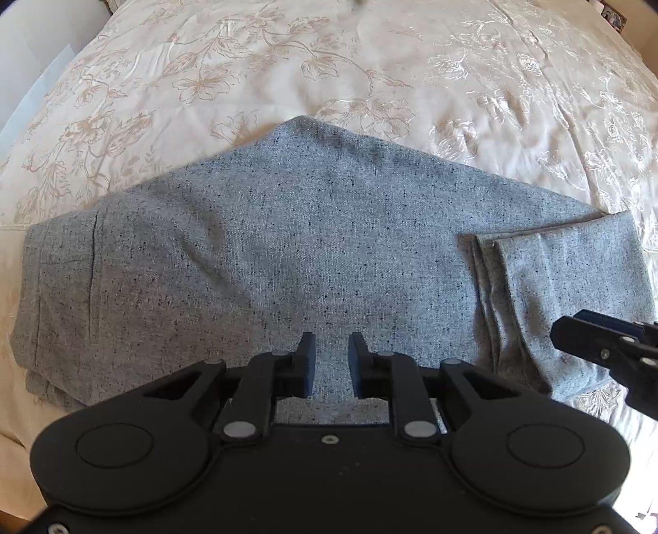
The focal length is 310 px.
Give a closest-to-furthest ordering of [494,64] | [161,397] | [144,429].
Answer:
[144,429], [161,397], [494,64]

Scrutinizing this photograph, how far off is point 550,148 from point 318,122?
0.892 ft

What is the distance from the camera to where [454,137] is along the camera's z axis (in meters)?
0.27

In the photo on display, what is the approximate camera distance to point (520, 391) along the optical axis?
0.07m

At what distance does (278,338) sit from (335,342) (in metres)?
0.04

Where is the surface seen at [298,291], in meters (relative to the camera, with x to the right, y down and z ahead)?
(-0.023, 0.016, 0.212)

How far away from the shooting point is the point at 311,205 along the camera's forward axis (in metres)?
0.23

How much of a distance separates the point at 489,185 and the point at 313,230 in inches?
6.42

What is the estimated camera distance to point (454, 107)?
0.28 m

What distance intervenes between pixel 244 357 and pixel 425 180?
0.643ft

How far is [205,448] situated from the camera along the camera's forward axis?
0.05 m

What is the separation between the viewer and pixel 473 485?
40 mm

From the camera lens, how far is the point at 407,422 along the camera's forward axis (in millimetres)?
62

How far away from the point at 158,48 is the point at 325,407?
1.658ft

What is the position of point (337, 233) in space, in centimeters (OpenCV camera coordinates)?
(0.4, -2.6, 22.4)

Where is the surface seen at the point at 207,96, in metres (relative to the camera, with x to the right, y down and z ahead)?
(-0.134, -0.185, 0.272)

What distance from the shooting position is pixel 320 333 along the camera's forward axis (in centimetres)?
20.5

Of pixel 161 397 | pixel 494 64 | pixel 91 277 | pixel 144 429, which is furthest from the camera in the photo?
pixel 494 64

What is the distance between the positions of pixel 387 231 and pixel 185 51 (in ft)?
1.21

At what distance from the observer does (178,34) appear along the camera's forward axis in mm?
322

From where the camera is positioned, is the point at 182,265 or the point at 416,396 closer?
the point at 416,396

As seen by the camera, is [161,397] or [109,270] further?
[109,270]
